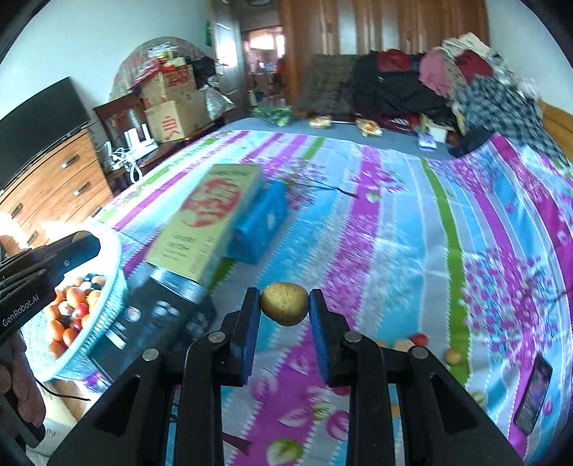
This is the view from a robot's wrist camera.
**Compare the depth of pixel x=342, y=51 and pixel x=264, y=381. Which is farther?**
Pixel x=342, y=51.

**Compare the depth of pixel x=237, y=187 and pixel x=170, y=136. Which is farther?**
Pixel x=170, y=136.

**Compare the depth of pixel x=163, y=347 and pixel x=291, y=64. Which is farther?**
Pixel x=291, y=64.

**What is the depth value of pixel x=254, y=368?**
~26.0 centimetres.

**what is distance between pixel x=237, y=187 and pixel x=170, y=136**
~144.6 centimetres.

**What distance separates pixel x=291, y=64 from pixel x=342, y=51?**
~47.6 centimetres.

